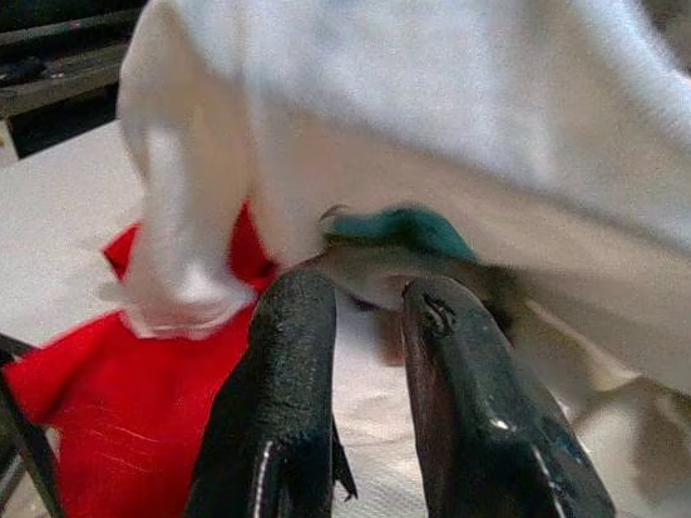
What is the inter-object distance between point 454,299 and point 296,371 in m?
0.030

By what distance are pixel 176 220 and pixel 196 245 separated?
0.019 metres

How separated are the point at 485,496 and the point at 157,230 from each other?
0.200m

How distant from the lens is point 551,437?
0.061m

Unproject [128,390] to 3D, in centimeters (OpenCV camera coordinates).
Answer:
(-11.2, 6.8, 26.1)

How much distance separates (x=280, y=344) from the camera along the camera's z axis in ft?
0.228

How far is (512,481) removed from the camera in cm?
5.8

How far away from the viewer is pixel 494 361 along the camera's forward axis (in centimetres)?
6.8

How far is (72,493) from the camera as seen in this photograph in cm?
24.5

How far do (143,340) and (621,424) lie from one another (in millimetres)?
256

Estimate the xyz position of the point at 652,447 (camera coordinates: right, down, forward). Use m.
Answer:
(0.150, 0.092, 0.253)

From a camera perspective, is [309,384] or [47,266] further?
[47,266]

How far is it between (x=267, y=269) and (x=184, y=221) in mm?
84

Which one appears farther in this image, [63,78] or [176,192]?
[63,78]

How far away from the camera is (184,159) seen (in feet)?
0.701

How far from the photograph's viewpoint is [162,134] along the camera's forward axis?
20.5cm

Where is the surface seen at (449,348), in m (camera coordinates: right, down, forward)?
(0.014, 0.012, 0.071)

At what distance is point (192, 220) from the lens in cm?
23.3

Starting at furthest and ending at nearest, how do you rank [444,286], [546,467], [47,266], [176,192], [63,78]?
[63,78], [47,266], [176,192], [444,286], [546,467]

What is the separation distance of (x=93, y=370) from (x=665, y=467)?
29.0 cm

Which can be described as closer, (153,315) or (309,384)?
(309,384)

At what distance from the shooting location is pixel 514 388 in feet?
0.213

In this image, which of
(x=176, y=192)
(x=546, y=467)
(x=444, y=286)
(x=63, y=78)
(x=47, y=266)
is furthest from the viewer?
(x=63, y=78)
